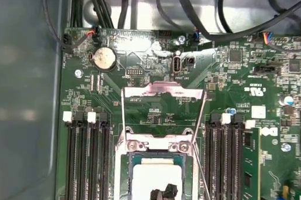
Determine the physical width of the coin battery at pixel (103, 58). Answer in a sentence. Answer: It measures about 2 centimetres.
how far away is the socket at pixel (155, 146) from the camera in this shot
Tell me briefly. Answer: 21 centimetres from the camera.
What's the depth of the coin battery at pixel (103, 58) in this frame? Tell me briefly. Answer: 21 centimetres, roughly.
